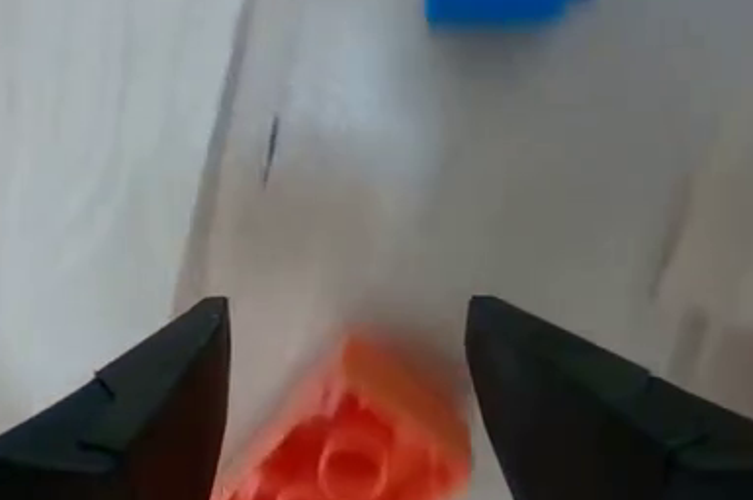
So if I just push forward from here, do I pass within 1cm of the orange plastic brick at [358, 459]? No
